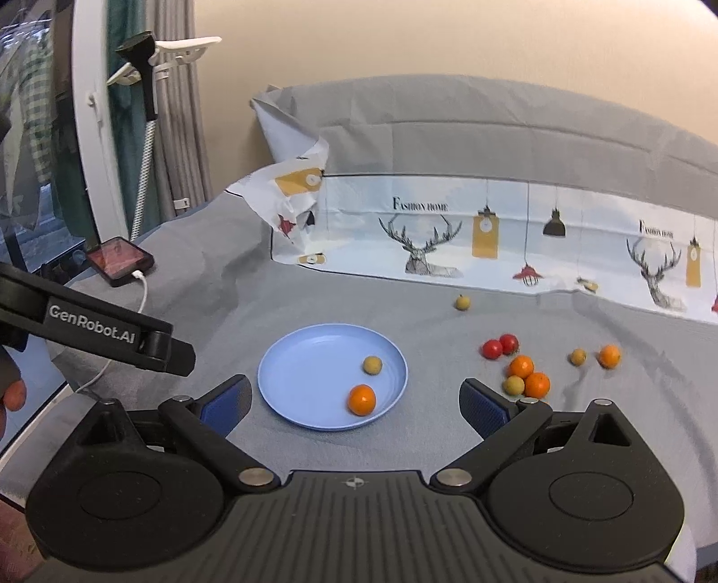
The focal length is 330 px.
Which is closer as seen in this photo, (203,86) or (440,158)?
(440,158)

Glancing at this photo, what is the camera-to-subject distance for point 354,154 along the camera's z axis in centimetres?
72.8

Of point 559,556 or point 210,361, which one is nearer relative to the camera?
point 559,556

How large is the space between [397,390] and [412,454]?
0.289ft

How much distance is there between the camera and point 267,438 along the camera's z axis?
0.360m

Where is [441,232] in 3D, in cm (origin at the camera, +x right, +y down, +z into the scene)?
(19.4, -15.8, 74.3)

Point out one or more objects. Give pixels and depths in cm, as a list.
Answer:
- blue plate [291, 359]: 46.8 cm

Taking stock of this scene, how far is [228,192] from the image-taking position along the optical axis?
641 mm

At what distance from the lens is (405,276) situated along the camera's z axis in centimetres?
68.1

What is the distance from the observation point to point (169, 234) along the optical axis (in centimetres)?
48.8

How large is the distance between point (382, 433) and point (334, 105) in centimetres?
71.7

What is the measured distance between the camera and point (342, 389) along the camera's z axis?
0.426 metres

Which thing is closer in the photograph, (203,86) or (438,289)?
(438,289)

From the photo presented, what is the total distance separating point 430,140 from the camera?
2.217 feet

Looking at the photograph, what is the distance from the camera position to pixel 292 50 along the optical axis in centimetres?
78.4

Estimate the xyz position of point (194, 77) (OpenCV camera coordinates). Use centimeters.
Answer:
(-56.3, -77.6, 86.9)

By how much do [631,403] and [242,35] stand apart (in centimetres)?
133.6
